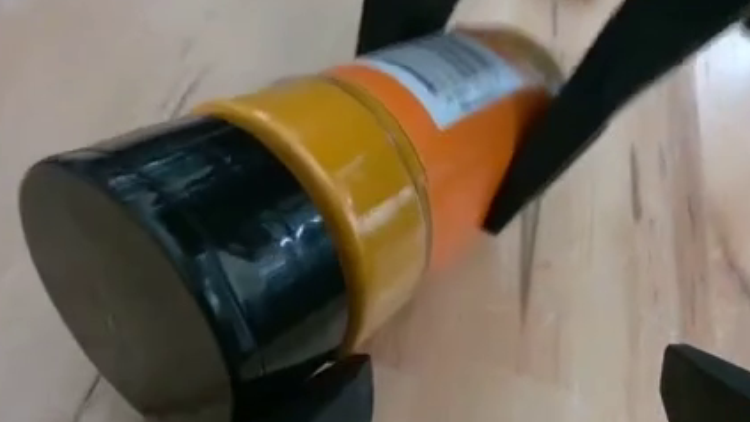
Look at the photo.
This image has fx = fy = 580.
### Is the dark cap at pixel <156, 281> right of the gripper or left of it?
Going by the photo, left.

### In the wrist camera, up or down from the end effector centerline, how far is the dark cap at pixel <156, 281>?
Looks like 3.1cm up.

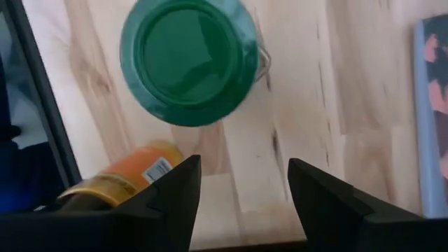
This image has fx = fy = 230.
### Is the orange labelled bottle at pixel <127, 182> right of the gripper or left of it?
Going by the photo, left.

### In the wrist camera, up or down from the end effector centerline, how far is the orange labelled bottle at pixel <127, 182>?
Looks like 1.9cm down.

